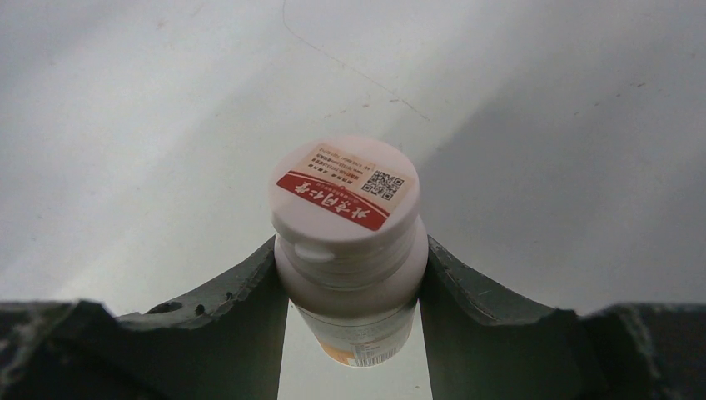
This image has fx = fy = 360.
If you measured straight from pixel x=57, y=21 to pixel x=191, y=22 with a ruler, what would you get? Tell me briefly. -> Around 12.3 cm.
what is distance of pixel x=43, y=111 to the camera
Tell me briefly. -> About 26.8 cm.
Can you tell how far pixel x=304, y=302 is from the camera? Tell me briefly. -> Roughly 10.3 cm from the viewpoint.
